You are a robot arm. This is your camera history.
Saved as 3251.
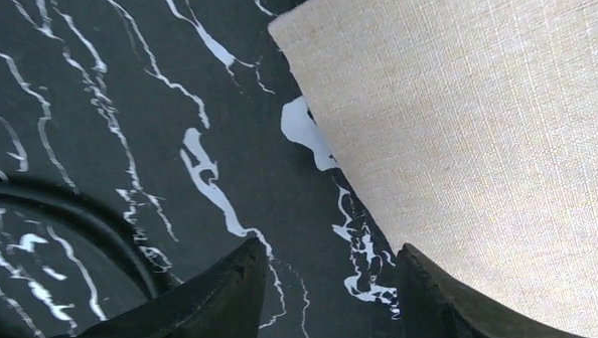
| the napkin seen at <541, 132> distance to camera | 0.146m |
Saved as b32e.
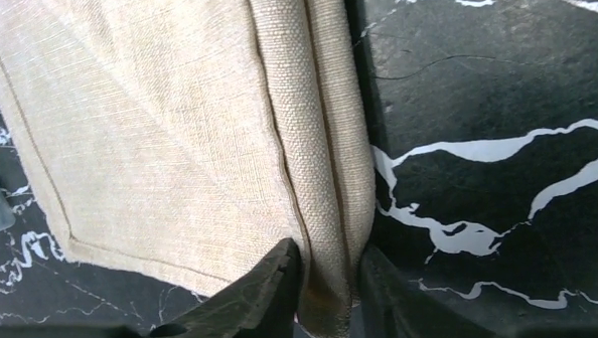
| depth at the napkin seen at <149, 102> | 0.182m |
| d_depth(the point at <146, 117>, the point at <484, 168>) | 0.075m |
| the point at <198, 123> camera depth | 0.167m |
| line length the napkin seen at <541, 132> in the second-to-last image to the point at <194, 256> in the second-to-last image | 0.155m |
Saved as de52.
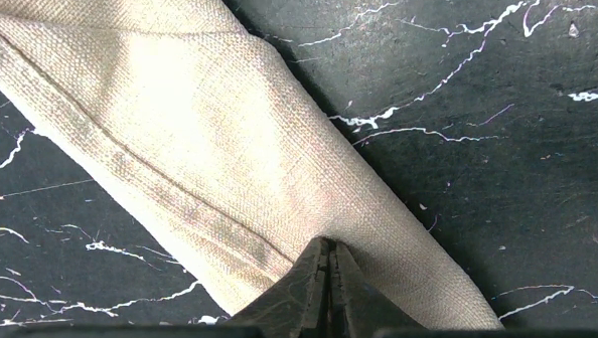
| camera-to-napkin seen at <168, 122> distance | 0.143m |
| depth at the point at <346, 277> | 0.104m |
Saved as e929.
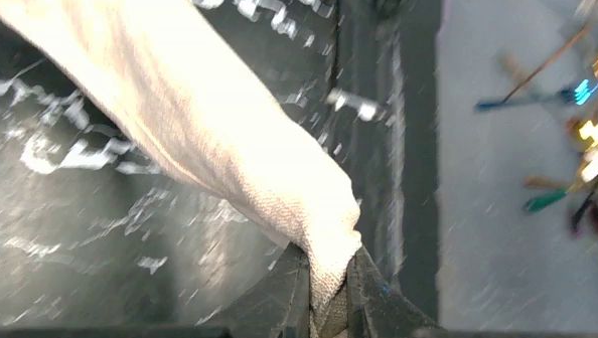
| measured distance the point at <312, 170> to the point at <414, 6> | 0.392m |
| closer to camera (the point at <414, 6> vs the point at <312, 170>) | the point at <312, 170> |
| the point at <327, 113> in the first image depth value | 0.161m |
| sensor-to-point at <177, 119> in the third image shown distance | 0.142m |
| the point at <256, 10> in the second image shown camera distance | 0.125m |
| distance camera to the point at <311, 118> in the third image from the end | 0.127m |
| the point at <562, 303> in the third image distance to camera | 0.136m |
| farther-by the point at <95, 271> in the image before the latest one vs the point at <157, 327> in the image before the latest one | 0.158m |
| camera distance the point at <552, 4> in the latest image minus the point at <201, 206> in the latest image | 0.243m |
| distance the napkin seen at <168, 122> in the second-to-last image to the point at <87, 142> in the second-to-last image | 0.028m |
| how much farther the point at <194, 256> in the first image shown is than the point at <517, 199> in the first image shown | 0.046m |
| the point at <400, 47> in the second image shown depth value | 0.120m |
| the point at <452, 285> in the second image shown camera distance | 0.132m |
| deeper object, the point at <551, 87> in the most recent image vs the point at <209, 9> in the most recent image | the point at <551, 87> in the most recent image |
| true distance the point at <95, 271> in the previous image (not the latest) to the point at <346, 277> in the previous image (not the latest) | 0.134m |
